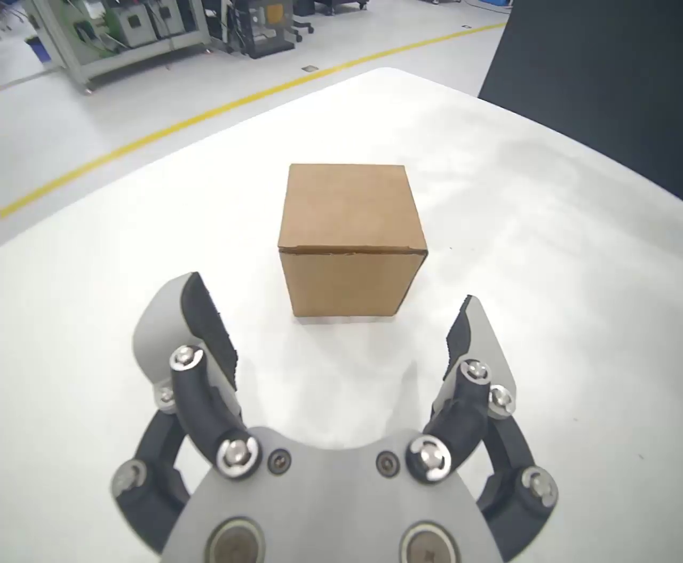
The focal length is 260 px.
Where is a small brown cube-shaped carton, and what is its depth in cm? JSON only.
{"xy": [352, 245], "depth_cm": 13.9}
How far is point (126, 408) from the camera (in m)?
0.169
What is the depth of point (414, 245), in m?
0.139
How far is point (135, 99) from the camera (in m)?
1.727
